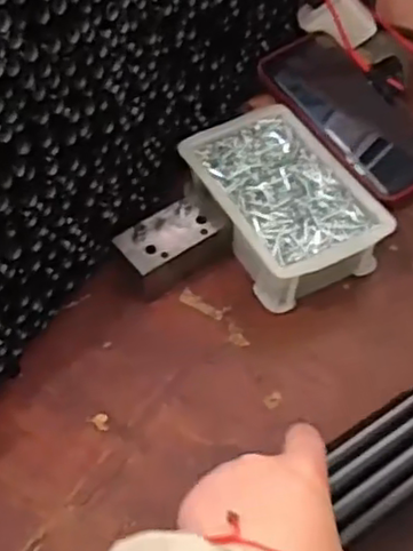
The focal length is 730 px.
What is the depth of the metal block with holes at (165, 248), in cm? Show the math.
Endpoints: (132, 267), (218, 216)
True size ≈ 7.3 cm
Size in the image = sqrt((218 - 132)^2 + (267 - 216)^2) = 100 px
Distance from the camera = focal length * true size / size in the image = 730 * 7.3 / 100 = 53.3 cm
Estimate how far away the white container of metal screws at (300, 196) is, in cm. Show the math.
Endpoints: (249, 111), (338, 280)
True size ≈ 14.1 cm
Size in the image = sqrt((338 - 249)^2 + (280 - 111)^2) = 191 px
Distance from the camera = focal length * true size / size in the image = 730 * 14.1 / 191 = 53.9 cm
